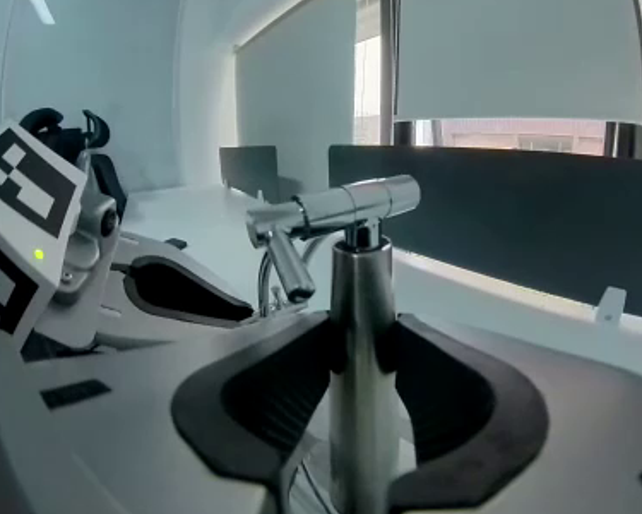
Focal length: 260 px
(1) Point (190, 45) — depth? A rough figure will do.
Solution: The depth of point (190, 45) is 1380 millimeters.
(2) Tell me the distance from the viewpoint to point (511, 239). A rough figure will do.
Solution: The distance from the camera to point (511, 239) is 380 millimeters.
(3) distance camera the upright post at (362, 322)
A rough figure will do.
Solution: Along the camera's viewing axis, the upright post at (362, 322) is 106 millimeters out.
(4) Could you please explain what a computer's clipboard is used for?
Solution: The clipboard temporarily holds copied or cut content so that it can be pasted elsewhere.
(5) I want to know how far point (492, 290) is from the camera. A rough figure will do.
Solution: In this image, the depth of point (492, 290) is roughly 440 millimeters.
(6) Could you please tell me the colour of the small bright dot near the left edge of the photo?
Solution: The small bright dot is yellow-green.
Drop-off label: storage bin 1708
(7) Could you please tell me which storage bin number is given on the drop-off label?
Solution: The drop-off label gives storage bin 1708.
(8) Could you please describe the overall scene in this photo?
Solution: The photo shows a shiny metal fitting with an angled handle on top of a cylindrical column, between the two black jaws of a gripper. Behind it is a pale work surface with dark divider panels and windows partly covered by blinds. On the left is another white and black device carrying black-and-white square markers.
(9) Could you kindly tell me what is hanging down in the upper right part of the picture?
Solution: It is a pale window blind.
